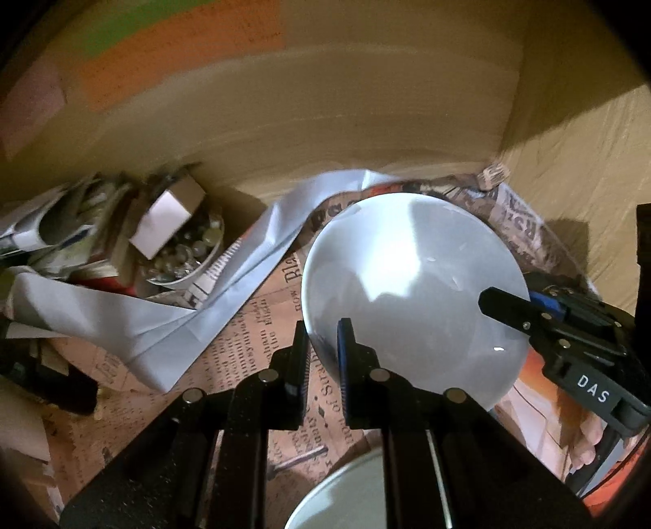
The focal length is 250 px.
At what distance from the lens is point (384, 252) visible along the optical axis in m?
0.18

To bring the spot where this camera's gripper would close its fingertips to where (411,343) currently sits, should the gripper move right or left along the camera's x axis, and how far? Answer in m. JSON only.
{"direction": "right", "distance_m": 0.059}

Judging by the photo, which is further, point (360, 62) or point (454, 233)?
point (360, 62)

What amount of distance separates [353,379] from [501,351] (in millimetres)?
119

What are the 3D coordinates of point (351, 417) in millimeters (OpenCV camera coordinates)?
(8, 48, 67)

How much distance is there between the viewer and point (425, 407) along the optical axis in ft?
0.21

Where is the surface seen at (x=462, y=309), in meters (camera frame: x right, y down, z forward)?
(0.103, 0.036, 0.164)

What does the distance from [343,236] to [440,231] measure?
7.7 centimetres

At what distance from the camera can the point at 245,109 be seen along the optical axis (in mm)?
206

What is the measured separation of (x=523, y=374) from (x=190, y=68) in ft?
1.41

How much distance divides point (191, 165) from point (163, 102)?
0.08 metres

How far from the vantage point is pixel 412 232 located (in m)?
0.18

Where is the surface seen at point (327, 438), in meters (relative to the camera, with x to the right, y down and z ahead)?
(0.001, 0.137, 0.159)

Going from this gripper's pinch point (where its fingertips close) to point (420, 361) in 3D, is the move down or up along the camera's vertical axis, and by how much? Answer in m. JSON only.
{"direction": "down", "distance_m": 0.033}

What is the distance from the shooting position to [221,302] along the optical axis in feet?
0.75

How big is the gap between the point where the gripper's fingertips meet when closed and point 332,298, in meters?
0.03

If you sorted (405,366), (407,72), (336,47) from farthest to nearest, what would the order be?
(407,72), (336,47), (405,366)

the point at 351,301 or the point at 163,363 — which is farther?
the point at 163,363

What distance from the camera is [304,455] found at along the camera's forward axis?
0.15 metres

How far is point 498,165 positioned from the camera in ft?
1.03

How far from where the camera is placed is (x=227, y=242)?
0.885 ft

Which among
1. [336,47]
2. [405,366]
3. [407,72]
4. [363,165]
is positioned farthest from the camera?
[363,165]

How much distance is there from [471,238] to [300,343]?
14.5 centimetres

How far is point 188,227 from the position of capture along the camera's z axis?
22.7cm

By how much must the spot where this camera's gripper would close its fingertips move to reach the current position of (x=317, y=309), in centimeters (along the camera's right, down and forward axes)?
(-0.5, -0.7, 1.5)

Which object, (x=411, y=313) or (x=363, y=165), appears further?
(x=363, y=165)

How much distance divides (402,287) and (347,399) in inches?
4.64
